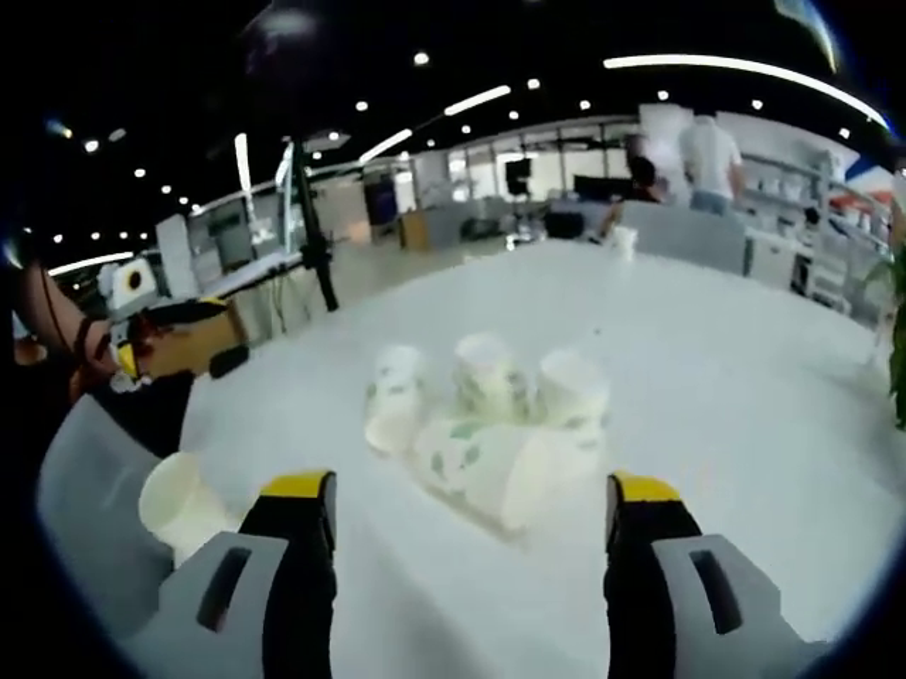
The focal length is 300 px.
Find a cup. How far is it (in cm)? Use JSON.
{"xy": [398, 399], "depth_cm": 24.0}
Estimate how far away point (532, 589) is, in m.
0.135
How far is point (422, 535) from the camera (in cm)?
18.0
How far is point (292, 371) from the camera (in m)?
0.414
